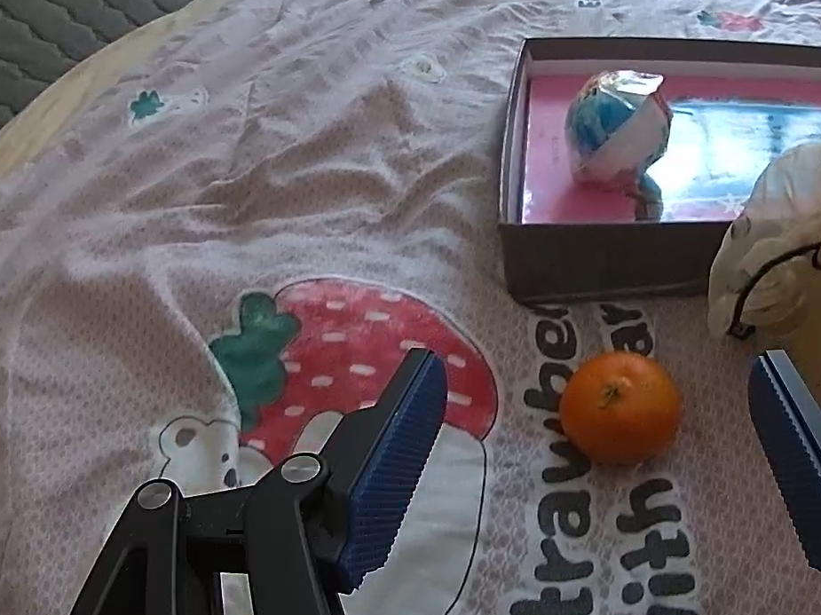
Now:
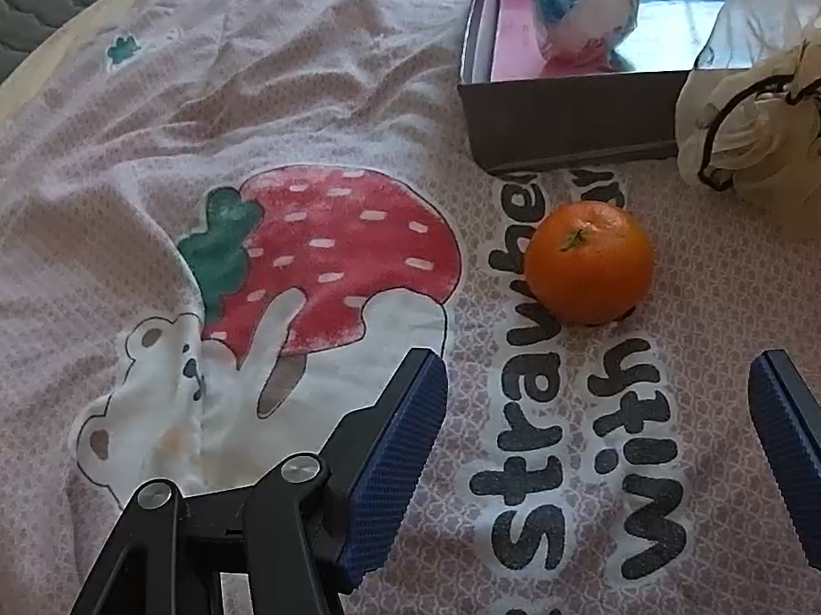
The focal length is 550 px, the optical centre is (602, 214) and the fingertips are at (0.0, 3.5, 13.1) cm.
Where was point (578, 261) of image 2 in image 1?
[614, 416]
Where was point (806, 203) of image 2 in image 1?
out of view
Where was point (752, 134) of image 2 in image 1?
[778, 292]
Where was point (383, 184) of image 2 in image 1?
[421, 312]
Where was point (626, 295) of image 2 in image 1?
[654, 444]
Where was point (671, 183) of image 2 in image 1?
[696, 327]
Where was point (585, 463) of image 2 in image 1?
[613, 594]
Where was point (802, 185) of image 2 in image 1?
out of view
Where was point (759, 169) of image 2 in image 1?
[782, 324]
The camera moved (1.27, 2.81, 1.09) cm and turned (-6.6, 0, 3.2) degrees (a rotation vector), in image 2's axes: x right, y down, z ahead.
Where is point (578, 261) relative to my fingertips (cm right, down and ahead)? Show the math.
Match in image 1: (614, 416)
Lens distortion: too large to triangulate
Depth by eye ≈ 15.2 cm
Right of the camera = (x - centre x) × depth / focal length = (578 - 602) × 15.2 / 550 = -0.7 cm
Down from the camera = (y - centre y) × depth / focal length = (261 - 214) × 15.2 / 550 = 1.3 cm
From the fingertips = (right, down, depth) - fingertips = (-0.7, 1.3, 15.2) - (0.0, 3.5, 13.1) = (-0.7, -2.2, 2.1) cm
Is that point where the fingertips would close? no
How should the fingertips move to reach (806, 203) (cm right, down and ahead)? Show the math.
Match in image 1: out of view, so can't triangulate
Depth by eye ≈ 17.3 cm
Right of the camera ≈ 6.7 cm
Down from the camera ≈ -0.4 cm
From the fingertips = (right, down, depth) - fingertips = (6.7, -0.4, 17.3) - (0.0, 3.5, 13.1) = (6.7, -3.9, 4.2) cm
Is that point where the fingertips would close? no
